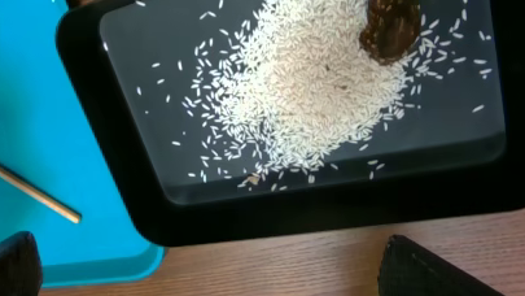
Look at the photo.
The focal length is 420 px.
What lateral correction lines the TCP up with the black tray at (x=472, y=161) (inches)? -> right by 6.9
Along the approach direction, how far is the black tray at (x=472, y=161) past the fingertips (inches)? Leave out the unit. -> 6.5
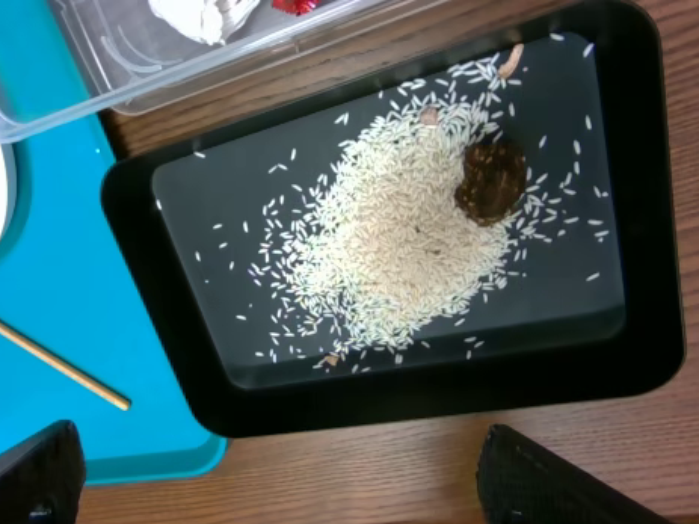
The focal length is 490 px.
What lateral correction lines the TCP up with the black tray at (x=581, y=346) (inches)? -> right by 6.8
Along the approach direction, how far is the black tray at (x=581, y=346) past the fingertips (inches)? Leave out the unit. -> 6.5
